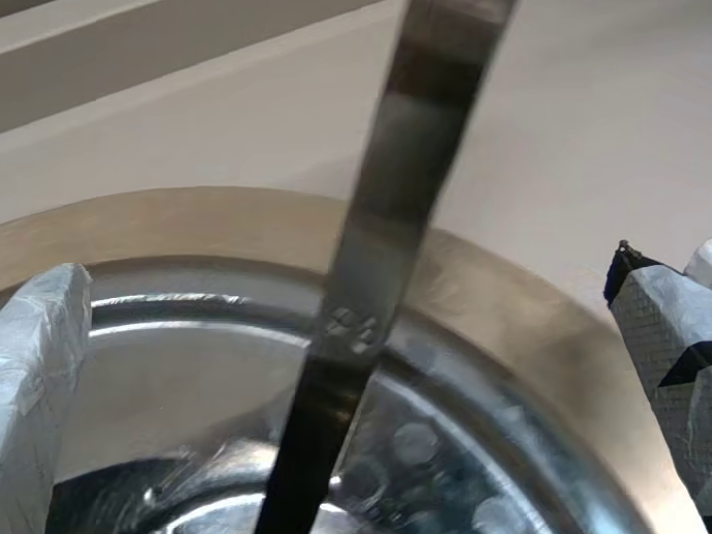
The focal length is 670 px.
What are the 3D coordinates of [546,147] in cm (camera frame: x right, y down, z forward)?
(5.3, -3.3, 19.3)

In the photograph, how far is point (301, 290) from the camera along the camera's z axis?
0.17 metres

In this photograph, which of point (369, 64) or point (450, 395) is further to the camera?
point (369, 64)

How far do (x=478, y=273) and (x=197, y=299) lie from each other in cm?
7.1

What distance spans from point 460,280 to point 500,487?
0.170 feet

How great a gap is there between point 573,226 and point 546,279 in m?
0.02

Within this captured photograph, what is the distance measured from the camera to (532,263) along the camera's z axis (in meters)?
0.17

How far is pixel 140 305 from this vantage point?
16.5 cm

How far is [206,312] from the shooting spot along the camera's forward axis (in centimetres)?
16.6

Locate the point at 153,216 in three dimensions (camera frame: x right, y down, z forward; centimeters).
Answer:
(-5.5, -1.4, 18.0)

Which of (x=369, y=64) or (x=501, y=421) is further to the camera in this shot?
(x=369, y=64)

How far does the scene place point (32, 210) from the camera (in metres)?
0.19

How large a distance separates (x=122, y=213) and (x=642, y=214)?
139mm

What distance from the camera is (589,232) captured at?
0.18 meters

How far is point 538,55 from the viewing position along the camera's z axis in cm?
21.0

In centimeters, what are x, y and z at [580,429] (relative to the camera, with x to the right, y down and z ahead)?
(5.0, 3.7, 15.2)

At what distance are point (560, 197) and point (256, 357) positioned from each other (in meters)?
0.09

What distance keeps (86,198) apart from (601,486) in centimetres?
15.2

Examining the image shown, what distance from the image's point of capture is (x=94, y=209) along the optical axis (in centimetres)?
18.1

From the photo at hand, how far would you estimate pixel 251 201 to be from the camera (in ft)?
0.60
